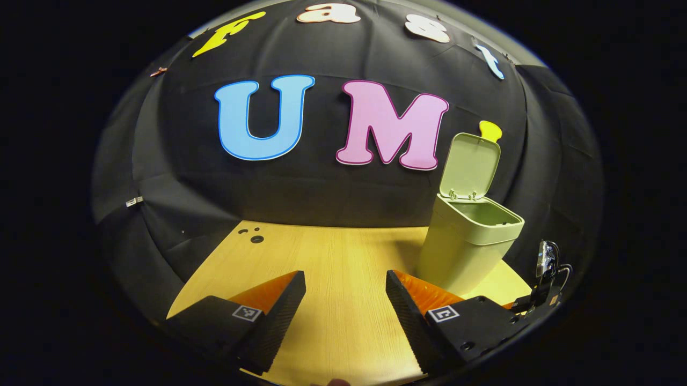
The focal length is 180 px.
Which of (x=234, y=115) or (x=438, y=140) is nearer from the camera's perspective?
(x=234, y=115)

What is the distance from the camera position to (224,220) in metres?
0.61

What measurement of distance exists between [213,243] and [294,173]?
54.7cm

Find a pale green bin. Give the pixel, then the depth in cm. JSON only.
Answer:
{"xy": [469, 244], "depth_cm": 25.2}

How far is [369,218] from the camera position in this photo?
649mm

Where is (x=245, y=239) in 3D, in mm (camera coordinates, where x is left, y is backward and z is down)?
(369, -547, 176)

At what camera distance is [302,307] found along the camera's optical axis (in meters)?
0.32

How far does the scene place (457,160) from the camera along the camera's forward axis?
362 mm

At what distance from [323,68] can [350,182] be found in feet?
1.39

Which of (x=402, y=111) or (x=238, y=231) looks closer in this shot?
(x=402, y=111)

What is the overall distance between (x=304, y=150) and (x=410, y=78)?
43.4 cm

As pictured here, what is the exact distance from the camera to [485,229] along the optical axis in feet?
0.74

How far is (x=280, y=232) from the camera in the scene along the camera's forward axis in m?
0.62

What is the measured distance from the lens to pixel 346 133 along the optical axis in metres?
0.47

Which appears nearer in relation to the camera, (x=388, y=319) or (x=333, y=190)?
(x=388, y=319)

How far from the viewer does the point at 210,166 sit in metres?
0.47

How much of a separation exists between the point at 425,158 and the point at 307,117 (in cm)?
40.3

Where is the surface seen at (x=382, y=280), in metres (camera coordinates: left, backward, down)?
(-0.109, -0.427, 0.265)
